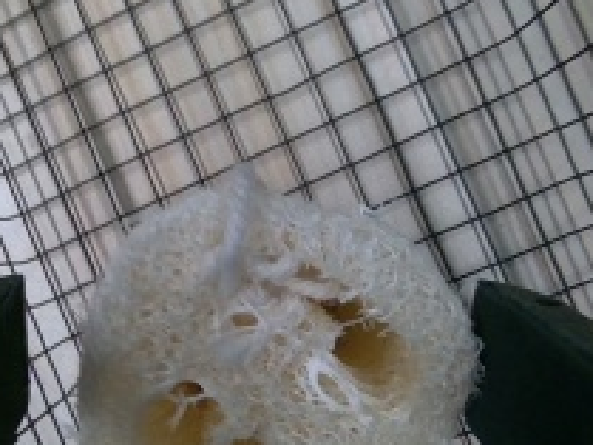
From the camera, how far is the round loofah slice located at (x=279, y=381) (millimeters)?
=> 92 mm
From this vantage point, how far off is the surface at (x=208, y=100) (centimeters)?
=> 17.3 cm
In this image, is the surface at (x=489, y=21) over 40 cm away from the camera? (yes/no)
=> No
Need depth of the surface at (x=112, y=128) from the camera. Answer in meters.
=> 0.172 m
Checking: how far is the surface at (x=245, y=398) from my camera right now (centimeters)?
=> 9.2 cm
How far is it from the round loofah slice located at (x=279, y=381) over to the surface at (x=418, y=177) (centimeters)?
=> 9.7 cm
